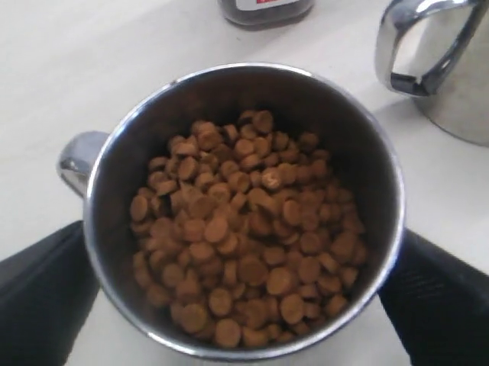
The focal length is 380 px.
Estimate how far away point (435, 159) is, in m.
0.176
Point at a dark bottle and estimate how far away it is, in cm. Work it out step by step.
Location: (241, 11)
Opposite edges: (223, 12), (305, 12)
Size in the image = 305 - 223 = 82 px
Actual size ~ 4.9 cm
Depth = focal length * actual size / size in the image = 380 * 4.9 / 82 = 22.7 cm
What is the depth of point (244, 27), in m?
0.234
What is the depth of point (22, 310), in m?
0.064
